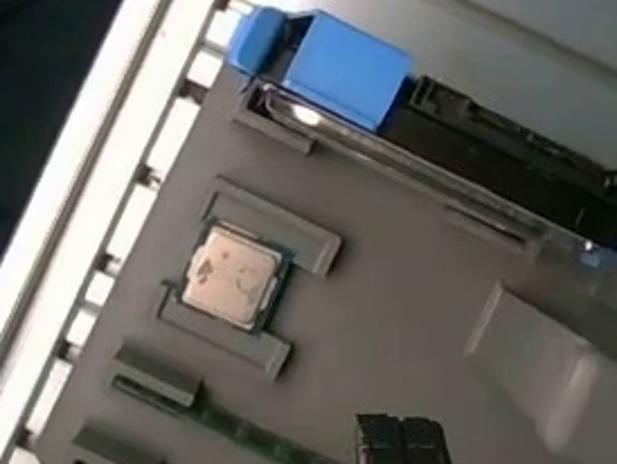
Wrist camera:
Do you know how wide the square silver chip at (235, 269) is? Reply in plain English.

Side to side, the width of the square silver chip at (235, 269) is about 3.5 centimetres.

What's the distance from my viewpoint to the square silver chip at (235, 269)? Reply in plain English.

The square silver chip at (235, 269) is at a depth of 35.2 centimetres.

